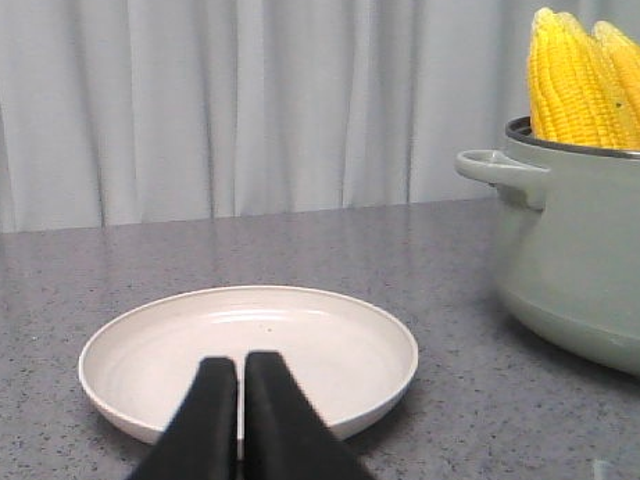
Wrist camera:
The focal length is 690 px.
Operator: From the fingertips, how far forward (along the gripper axis) is the pot in cm? Tell me briefly.
Robot: About 24.5 centimeters, forward only.
Operator: How far is the fingertip position from the cream plate in cm? Tell me briefly.
Robot: Estimated at 32.1 centimeters.
Operator: How far left or right should I steer the arm to line up with the pot in cm? Tell me briefly.
Robot: Best guess: 19.6 centimeters right.
